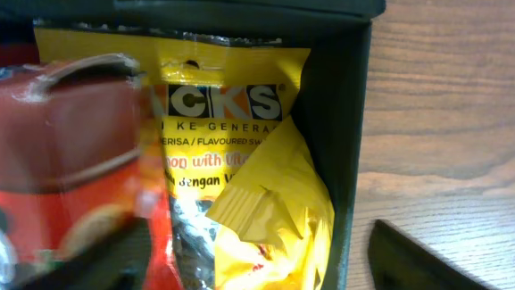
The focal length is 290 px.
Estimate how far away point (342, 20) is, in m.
0.09
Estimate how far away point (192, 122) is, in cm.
11.9
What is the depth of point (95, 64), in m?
0.08
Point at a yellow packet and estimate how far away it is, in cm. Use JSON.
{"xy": [270, 210], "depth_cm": 10.6}
